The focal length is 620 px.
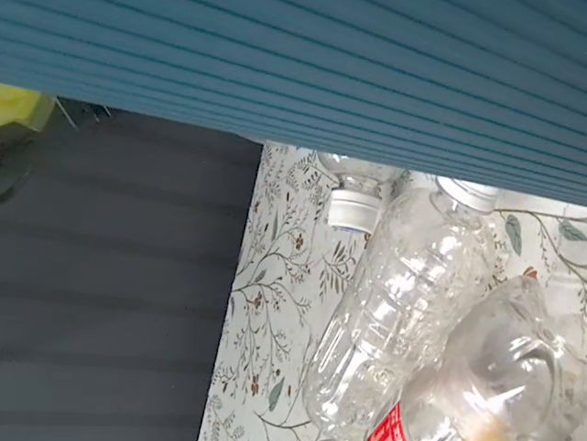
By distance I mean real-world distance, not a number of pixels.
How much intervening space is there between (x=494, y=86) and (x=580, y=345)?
0.153 meters

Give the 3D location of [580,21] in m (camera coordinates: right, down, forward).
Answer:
(0.061, -0.041, 0.121)

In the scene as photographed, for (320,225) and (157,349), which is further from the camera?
(157,349)

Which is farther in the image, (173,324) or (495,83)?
(173,324)

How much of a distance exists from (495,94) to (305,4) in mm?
51

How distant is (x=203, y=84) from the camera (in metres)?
0.139

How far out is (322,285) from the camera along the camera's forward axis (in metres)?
0.507

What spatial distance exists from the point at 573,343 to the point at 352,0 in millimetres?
188

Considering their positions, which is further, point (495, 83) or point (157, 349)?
point (157, 349)

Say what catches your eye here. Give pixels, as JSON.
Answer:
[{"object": "clear bottle", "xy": [403, 303]}]

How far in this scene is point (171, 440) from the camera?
0.773 m

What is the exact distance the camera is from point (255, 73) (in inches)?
5.23

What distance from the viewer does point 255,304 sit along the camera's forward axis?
2.094 feet

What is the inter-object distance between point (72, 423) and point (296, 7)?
0.696 metres

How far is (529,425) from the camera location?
219 mm

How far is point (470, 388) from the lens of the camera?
22.4 centimetres

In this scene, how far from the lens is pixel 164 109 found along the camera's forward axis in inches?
6.23

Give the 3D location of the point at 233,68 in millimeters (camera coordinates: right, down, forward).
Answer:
(-10, -29, 132)
